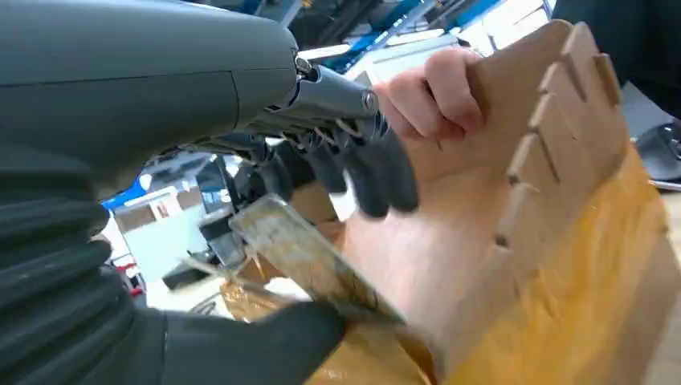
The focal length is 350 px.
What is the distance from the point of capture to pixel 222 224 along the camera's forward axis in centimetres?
79.1

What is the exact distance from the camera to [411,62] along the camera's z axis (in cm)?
51.0

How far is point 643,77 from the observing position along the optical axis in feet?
1.736

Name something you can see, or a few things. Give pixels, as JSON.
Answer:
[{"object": "card", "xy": [301, 257]}]
